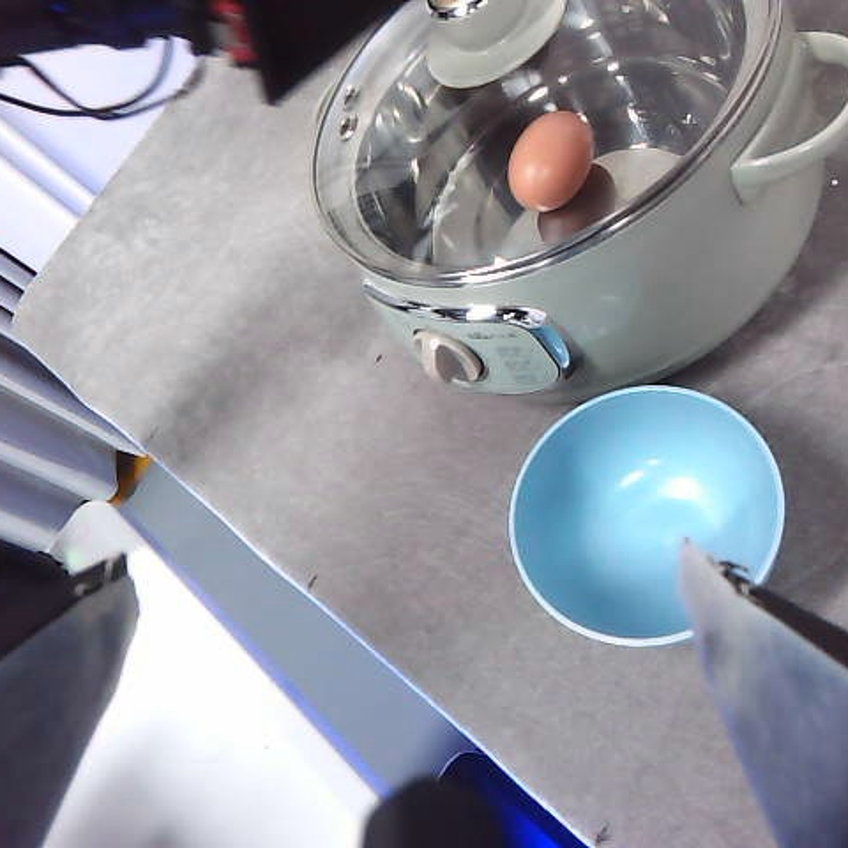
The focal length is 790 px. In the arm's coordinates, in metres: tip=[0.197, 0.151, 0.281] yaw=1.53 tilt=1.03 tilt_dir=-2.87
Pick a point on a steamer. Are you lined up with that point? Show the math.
Steamer: at (615, 248)
Spot straight below the gripper: (698, 804)
Error right in the image ≈ 0.024 m, after correcting for the viewing angle (in raw pixels, the point is left of the landing spot)
Error up in the image ≈ 0.189 m
Image right, in the arm's axes = (cos(yaw), sin(yaw)) = (cos(1.53), sin(1.53)) = (0.041, 0.999)
Image up, in the arm's axes = (-sin(yaw), cos(yaw)) = (-0.999, 0.041)
Move = error right × image right + error up × image up = 0.024 × (0.041, 0.999) + 0.189 × (-0.999, 0.041) = (-0.188, 0.032) m
Target = tip + move = (0.197, 0.151) + (-0.188, 0.032) = (0.009, 0.183) m
Distance to move = √((-0.188)² + 0.032²) = 0.191 m
Lined up (within 0.02 m)? 0.191 ≥ 0.02, so no
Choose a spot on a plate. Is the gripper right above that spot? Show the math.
Plate: at (649, 513)
Spot straight below the gripper: (698, 804)
Error right in the image ≈ 0.003 m
Error up in the image ≈ 0.128 m
Image right, in the arm's axes = (cos(yaw), sin(yaw)) = (cos(1.53), sin(1.53)) = (0.041, 0.999)
Image up, in the arm's axes = (-sin(yaw), cos(yaw)) = (-0.999, 0.041)
Move = error right × image right + error up × image up = 0.003 × (0.041, 0.999) + 0.128 × (-0.999, 0.041) = (-0.128, 0.008) m
Target = tip + move = (0.197, 0.151) + (-0.128, 0.008) = (0.069, 0.159) m
Distance to move = √((-0.128)² + 0.008²) = 0.128 m
Lined up (within 0.02 m)? 0.128 ≥ 0.02, so no
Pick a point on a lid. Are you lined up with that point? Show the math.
Lid: at (545, 124)
Spot straight below the gripper: (698, 804)
Error right in the image ≈ -0.004 m
Error up in the image ≈ 0.321 m
Image right, in the arm's axes = (cos(yaw), sin(yaw)) = (cos(1.53), sin(1.53)) = (0.041, 0.999)
Image up, in the arm's axes = (-sin(yaw), cos(yaw)) = (-0.999, 0.041)
Move = error right × image right + error up × image up = -0.004 × (0.041, 0.999) + 0.321 × (-0.999, 0.041) = (-0.321, 0.009) m
Target = tip + move = (0.197, 0.151) + (-0.321, 0.009) = (-0.124, 0.160) m
Distance to move = √((-0.321)² + 0.009²) = 0.321 m
Lined up (within 0.02 m)? 0.321 ≥ 0.02, so no
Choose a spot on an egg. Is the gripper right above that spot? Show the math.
Egg: at (553, 159)
Spot straight below the gripper: (698, 804)
Error right in the image ≈ -0.003 m
Error up in the image ≈ 0.300 m
Image right, in the arm's axes = (cos(yaw), sin(yaw)) = (cos(1.53), sin(1.53)) = (0.041, 0.999)
Image up, in the arm's axes = (-sin(yaw), cos(yaw)) = (-0.999, 0.041)
Move = error right × image right + error up × image up = -0.003 × (0.041, 0.999) + 0.300 × (-0.999, 0.041) = (-0.300, 0.009) m
Target = tip + move = (0.197, 0.151) + (-0.300, 0.009) = (-0.103, 0.160) m
Distance to move = √((-0.300)² + 0.009²) = 0.300 m
Lined up (within 0.02 m)? 0.300 ≥ 0.02, so no
